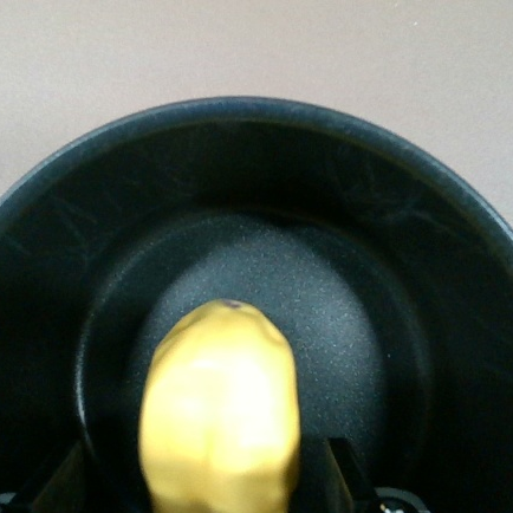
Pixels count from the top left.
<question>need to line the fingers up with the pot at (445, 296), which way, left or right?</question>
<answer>Right</answer>
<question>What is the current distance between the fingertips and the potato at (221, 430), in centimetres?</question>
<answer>2.5 centimetres</answer>
